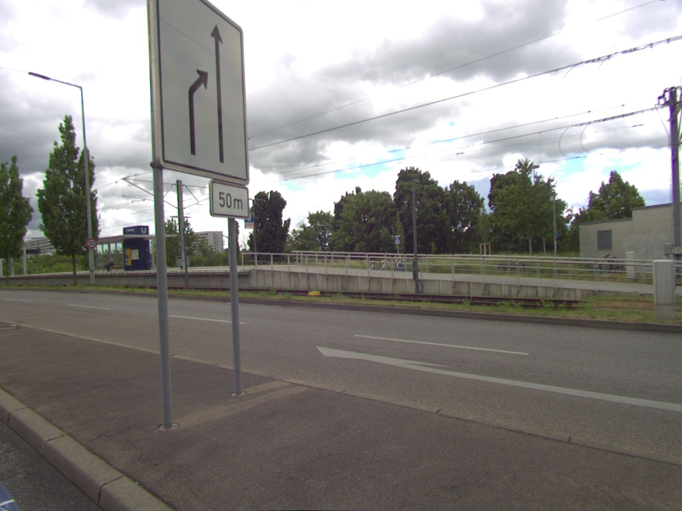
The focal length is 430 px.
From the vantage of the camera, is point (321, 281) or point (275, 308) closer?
point (275, 308)

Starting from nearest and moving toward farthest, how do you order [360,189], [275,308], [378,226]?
[275,308], [378,226], [360,189]

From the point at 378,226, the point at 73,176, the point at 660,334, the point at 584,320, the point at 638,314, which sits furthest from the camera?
the point at 378,226

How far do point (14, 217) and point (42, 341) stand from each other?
1215 inches

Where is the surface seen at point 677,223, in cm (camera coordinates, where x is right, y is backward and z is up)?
(1822, -2460, 168)

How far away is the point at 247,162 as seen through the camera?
14.4 feet

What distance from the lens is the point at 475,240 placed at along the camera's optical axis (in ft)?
152

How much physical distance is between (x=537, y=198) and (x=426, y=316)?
2349 centimetres

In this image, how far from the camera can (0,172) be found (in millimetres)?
30663

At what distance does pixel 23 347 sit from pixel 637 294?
54.0ft

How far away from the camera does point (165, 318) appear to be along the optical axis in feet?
36.3

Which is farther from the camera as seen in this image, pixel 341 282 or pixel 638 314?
pixel 341 282

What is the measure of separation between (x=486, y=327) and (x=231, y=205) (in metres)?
6.57

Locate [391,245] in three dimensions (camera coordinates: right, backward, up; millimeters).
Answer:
(5082, -43344, 1014)

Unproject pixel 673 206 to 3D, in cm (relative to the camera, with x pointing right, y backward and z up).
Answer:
(1811, -2475, 262)

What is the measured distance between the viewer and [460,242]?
1908 inches

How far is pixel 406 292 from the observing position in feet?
61.0

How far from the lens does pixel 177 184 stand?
99.5 ft

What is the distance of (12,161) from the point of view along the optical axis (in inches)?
1232

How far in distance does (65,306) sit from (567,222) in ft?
112

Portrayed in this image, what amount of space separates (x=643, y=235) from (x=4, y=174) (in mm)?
44141

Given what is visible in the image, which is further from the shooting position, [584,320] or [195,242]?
[195,242]

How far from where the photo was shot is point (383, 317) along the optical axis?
35.0ft
